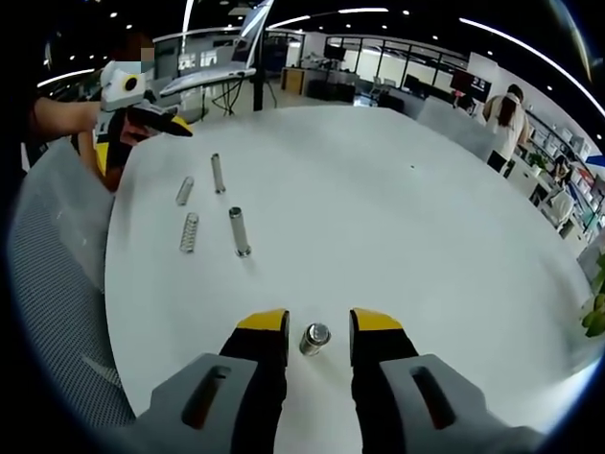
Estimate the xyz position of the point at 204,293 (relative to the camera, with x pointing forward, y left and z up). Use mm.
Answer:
(172, 94, -63)

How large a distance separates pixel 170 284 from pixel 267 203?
0.162m

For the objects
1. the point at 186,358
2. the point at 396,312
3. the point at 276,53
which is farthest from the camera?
the point at 276,53

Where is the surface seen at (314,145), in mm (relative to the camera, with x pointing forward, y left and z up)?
(418, -24, 177)

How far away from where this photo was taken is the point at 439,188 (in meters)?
0.358

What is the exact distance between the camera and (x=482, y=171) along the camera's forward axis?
0.537 meters

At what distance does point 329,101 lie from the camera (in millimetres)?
4035

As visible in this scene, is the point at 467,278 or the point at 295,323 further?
the point at 467,278

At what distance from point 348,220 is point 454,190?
0.316 metres

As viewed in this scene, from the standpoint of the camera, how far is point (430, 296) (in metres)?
0.186

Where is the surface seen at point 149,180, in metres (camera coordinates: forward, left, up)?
(0.289, 0.284, 0.082)

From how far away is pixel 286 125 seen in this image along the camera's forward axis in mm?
505

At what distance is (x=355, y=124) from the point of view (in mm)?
587

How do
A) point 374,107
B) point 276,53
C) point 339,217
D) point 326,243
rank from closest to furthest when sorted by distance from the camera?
1. point 326,243
2. point 339,217
3. point 374,107
4. point 276,53

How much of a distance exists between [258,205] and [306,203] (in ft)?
0.213

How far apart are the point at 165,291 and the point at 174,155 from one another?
1.052 feet

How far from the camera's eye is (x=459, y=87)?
1764 mm

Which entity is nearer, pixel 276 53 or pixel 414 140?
pixel 414 140

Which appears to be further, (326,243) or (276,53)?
(276,53)

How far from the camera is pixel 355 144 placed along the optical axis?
1.481 feet

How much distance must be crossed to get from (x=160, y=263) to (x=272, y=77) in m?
6.061

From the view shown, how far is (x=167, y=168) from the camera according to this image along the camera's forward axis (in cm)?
32.0

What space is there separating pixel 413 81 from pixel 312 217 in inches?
206.41
